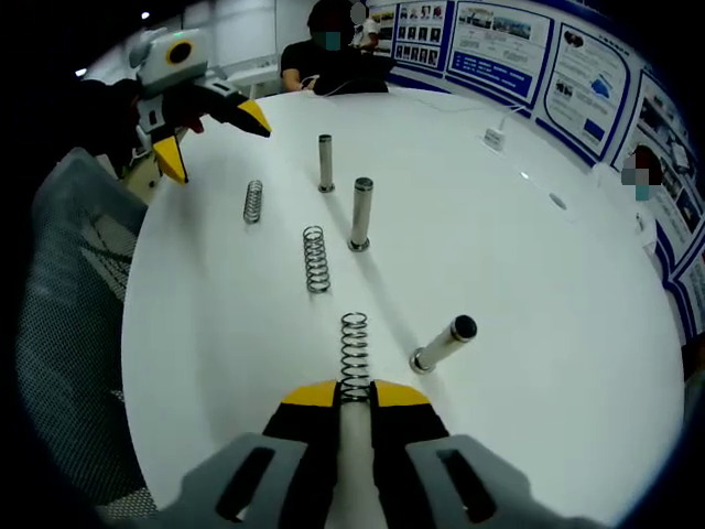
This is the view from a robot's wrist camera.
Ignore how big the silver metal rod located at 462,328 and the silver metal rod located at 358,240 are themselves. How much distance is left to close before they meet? 8.2 cm.
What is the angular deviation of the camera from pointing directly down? 37°.
